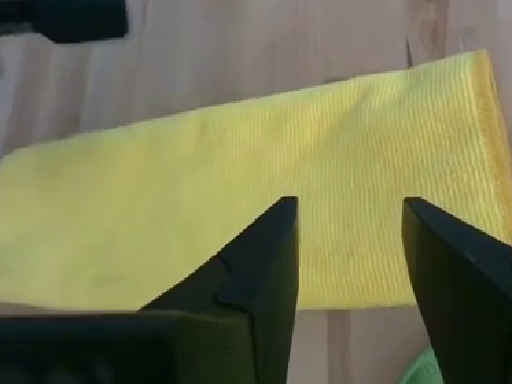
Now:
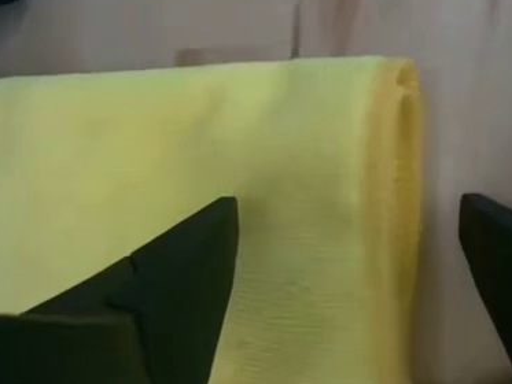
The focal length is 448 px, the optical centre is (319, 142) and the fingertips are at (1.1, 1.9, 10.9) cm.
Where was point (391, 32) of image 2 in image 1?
[471, 47]
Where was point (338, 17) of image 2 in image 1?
[434, 45]
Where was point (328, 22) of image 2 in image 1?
[429, 49]
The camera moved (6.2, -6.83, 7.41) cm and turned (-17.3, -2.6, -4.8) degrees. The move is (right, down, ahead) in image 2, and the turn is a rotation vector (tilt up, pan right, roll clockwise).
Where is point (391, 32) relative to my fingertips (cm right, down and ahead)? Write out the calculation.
Same point in image 1: (471, 47)
Lens distortion: small
Without the rotation = (471, 47) rotated by (17.3, 2.6, 4.8) degrees = (528, -96)
Parallax in x = 528 - 391 = 137 px
Pixels from centre = 528 - 319 = 209 px
Depth = (focal length * move right - pixels from centre * move ahead) / parallax = (448 * 6.2 - 209 * 7.41) / 137 = (2777.6 - 1548.69) / 137 = 1228.91 / 137 = 9.0 cm
Right of the camera = (x - centre x) * depth / focal length = (391 - 319) * 9.0 / 448 = 1.4 cm
Down from the camera = (y - centre y) * depth / focal length = (32 - 142) * 9.0 / 448 = -2.2 cm
Offset = (right, down, depth) - fingertips = (1.4, -2.2, 9.0) - (1.1, 1.9, 10.9) = (0.3, -4.1, -1.9) cm
Between the fingers? no
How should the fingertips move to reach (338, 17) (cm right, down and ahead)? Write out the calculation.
Same point in image 1: (434, 45)
Lens distortion: small
Without the rotation = (434, 45) rotated by (17.3, 2.6, 4.8) degrees = (486, -101)
Parallax in x = 486 - 338 = 148 px
Pixels from centre = 486 - 319 = 167 px
Depth = (focal length * move right - pixels from centre * move ahead) / parallax = (448 * 6.2 - 167 * 7.41) / 148 = (2777.6 - 1237.47) / 148 = 1540.13 / 148 = 10.4 cm
Right of the camera = (x - centre x) * depth / focal length = (338 - 319) * 10.4 / 448 = 0.4 cm
Down from the camera = (y - centre y) * depth / focal length = (17 - 142) * 10.4 / 448 = -2.9 cm
Offset = (right, down, depth) - fingertips = (0.4, -2.9, 10.4) - (1.1, 1.9, 10.9) = (-0.7, -4.8, -0.5) cm
Between the fingers? no
